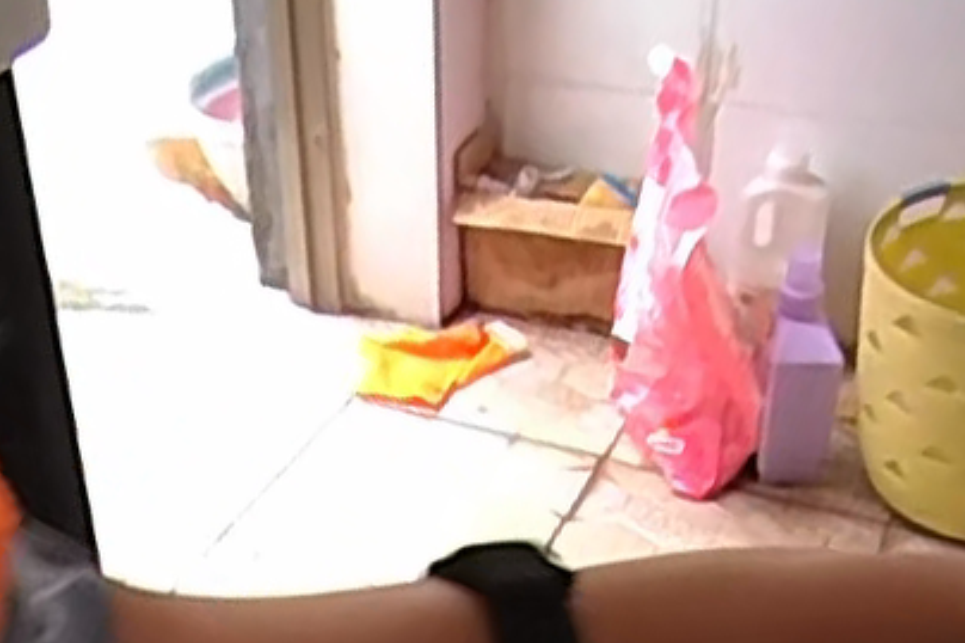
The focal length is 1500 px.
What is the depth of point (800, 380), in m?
1.52
